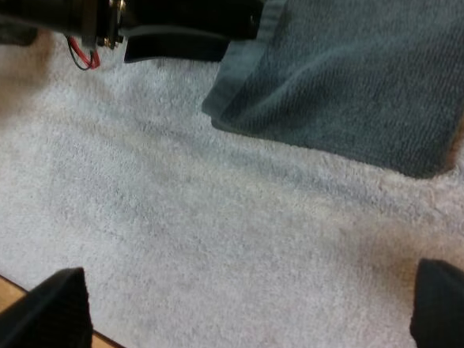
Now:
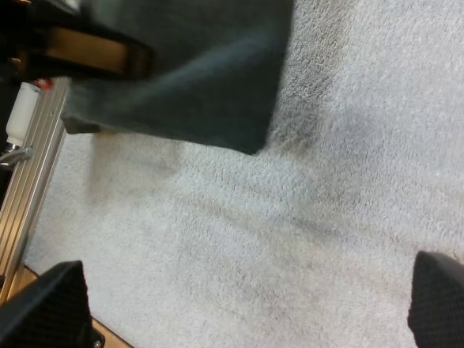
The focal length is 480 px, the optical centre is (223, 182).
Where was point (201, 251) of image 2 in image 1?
[75, 172]
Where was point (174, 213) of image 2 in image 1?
[44, 133]
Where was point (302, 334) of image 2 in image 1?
[181, 248]
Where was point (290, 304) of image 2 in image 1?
[169, 220]
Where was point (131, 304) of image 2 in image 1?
[1, 234]
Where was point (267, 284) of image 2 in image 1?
[146, 202]
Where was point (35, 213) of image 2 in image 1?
out of view
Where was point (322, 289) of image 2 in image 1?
[200, 203]
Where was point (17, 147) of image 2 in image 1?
out of view
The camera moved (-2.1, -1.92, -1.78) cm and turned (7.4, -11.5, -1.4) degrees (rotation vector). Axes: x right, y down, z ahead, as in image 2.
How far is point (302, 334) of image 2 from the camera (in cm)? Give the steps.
In image 1: (181, 248)
Lens distortion: small
Corrected for the turn = (181, 248) rotated by (-7.4, 11.5, 1.4) degrees = (276, 313)
Parallax in x = 276 − 302 = -26 px
Pixels from centre = 276 − 223 = 53 px
Depth = (focal length × move right − pixels from centre × move ahead) / parallax = (480 × (-2.1) − 53 × (-1.78)) / (-26) = (-1008 − (-94.34)) / (-26) = -913.66 / (-26) = 35.1 cm
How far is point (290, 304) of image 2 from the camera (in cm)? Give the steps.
In image 1: (169, 220)
Lens distortion: small
Corrected for the turn = (169, 220) rotated by (-7.4, 11.5, 1.4) degrees = (264, 283)
Parallax in x = 264 − 290 = -26 px
Pixels from centre = 264 − 223 = 41 px
Depth = (focal length × move right − pixels from centre × move ahead) / parallax = (480 × (-2.1) − 41 × (-1.78)) / (-26) = (-1008 − (-72.98)) / (-26) = -935.02 / (-26) = 36.0 cm
